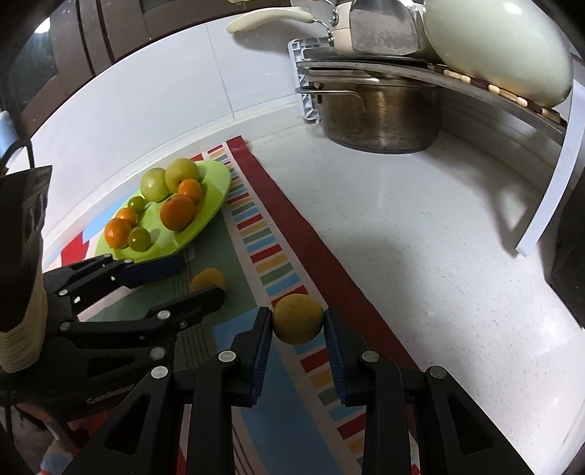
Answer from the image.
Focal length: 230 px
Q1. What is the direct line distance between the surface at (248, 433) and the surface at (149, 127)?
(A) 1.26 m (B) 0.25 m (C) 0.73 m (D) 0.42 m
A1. D

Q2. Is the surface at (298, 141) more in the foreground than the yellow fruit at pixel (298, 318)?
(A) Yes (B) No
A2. B

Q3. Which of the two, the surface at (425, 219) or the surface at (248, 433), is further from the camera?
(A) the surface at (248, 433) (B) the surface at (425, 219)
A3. B

